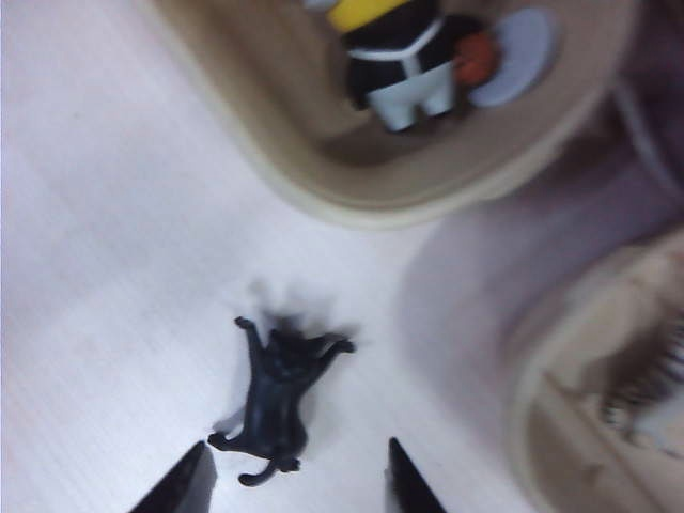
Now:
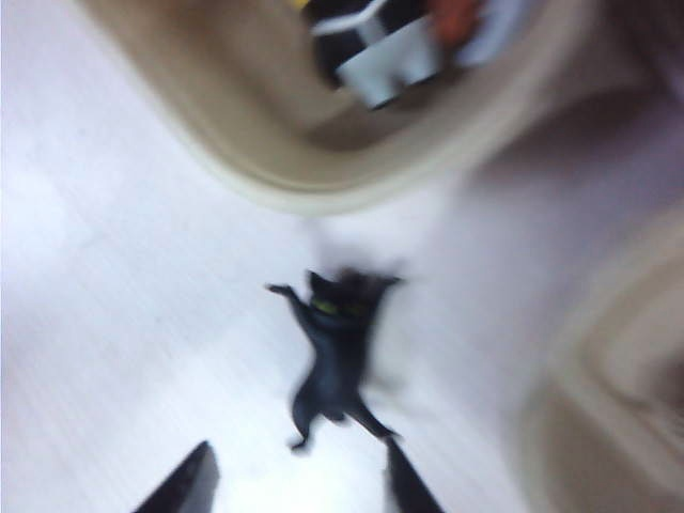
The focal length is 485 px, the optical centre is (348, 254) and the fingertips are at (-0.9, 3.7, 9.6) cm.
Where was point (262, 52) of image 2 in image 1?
[282, 61]
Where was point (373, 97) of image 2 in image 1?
[395, 123]
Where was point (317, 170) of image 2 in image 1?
[344, 184]
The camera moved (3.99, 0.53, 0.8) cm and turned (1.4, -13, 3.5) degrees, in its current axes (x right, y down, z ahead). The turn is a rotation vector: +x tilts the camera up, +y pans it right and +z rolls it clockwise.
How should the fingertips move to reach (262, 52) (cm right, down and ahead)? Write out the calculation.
In image 1: (282, 61)
Lens distortion: small
Corrected for the turn = (282, 61) rotated by (-1.4, 13, -3.5) degrees = (381, 77)
Disparity in x = 381 - 262 = 119 px
Pixels from centre = 381 - 348 = 33 px
Depth = (focal length * move right - pixels from centre * move ahead) / disparity = (485 * 3.99 - 33 * 0.8) / 119 = (1935.15 - 26.4) / 119 = 1908.75 / 119 = 16.0 cm
Right of the camera = (x - centre x) * depth / focal length = (262 - 348) * 16.0 / 485 = -2.8 cm
Down from the camera = (y - centre y) * depth / focal length = (52 - 254) * 16.0 / 485 = -6.7 cm
From the fingertips = (right, down, depth) - fingertips = (-2.8, -6.7, 16.0) - (-0.9, 3.7, 9.6) = (-1.9, -10.4, 6.4) cm
Between the fingers? no
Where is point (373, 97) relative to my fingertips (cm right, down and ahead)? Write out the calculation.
In image 1: (395, 123)
Lens distortion: small
Corrected for the turn = (395, 123) rotated by (-1.4, 13, -3.5) degrees = (502, 124)
Disparity in x = 502 - 373 = 129 px
Pixels from centre = 502 - 348 = 154 px
Depth = (focal length * move right - pixels from centre * move ahead) / disparity = (485 * 3.99 - 154 * 0.8) / 129 = (1935.15 - 123.2) / 129 = 1811.95 / 129 = 14.0 cm
Right of the camera = (x - centre x) * depth / focal length = (373 - 348) * 14.0 / 485 = 0.7 cm
Down from the camera = (y - centre y) * depth / focal length = (97 - 254) * 14.0 / 485 = -4.5 cm
From the fingertips = (right, down, depth) - fingertips = (0.7, -4.5, 14.0) - (-0.9, 3.7, 9.6) = (1.6, -8.2, 4.4) cm
Between the fingers? no
